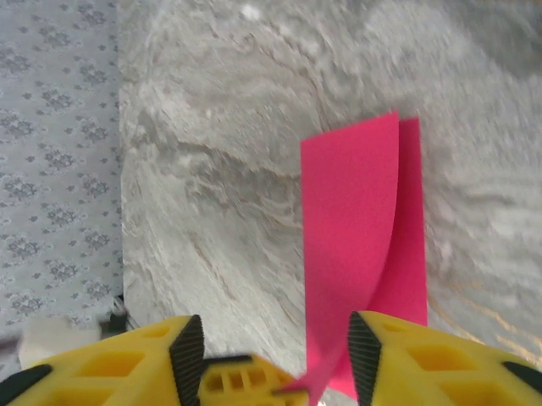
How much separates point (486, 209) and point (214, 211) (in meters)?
0.271

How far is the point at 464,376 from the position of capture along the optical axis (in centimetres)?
5.8

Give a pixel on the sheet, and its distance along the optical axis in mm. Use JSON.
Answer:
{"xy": [351, 220], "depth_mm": 225}

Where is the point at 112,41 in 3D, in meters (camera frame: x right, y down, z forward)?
(-0.335, -0.339, 0.685)

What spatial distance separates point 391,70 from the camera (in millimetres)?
199

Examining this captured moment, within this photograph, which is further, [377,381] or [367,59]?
[367,59]

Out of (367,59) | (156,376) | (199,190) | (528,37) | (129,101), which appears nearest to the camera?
(156,376)

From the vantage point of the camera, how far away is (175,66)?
1.413 ft

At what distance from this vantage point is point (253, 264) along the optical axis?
1.052ft

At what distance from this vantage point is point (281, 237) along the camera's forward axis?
287mm

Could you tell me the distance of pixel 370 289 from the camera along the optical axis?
0.702ft

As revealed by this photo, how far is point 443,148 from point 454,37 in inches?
2.25

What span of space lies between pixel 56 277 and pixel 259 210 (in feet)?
1.928

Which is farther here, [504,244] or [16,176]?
[16,176]

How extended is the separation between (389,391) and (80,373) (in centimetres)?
5.9

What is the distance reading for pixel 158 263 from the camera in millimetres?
518

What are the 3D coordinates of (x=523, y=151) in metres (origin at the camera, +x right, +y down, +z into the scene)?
(0.116, -0.024, 0.150)

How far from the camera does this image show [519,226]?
15.3 centimetres
